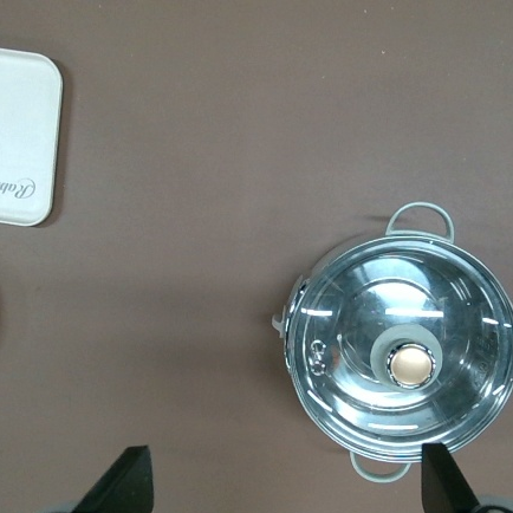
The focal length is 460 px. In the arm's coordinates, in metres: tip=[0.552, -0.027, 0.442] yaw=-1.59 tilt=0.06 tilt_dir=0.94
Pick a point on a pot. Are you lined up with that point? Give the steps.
Pot: at (400, 330)
Where the gripper would land: (321, 312)
Error right in the image ≈ 0.078 m
Error up in the image ≈ -0.008 m
Image right, in the arm's axes = (cos(yaw), sin(yaw)) = (cos(-1.59), sin(-1.59)) = (-0.019, -1.000)
Image up, in the arm's axes = (-sin(yaw), cos(yaw)) = (1.000, -0.019)
Move = error right · image right + error up · image up = 0.078 · (-0.019, -1.000) + (-0.008) · (1.000, -0.019) = (-0.009, -0.078) m
New position = tip + move = (0.552, -0.027) + (-0.009, -0.078) = (0.543, -0.105) m
Length of the move = √((-0.009)² + (-0.078)²) = 0.079 m
Lined up (within 0.02 m)? 0.079 ≥ 0.02, so no
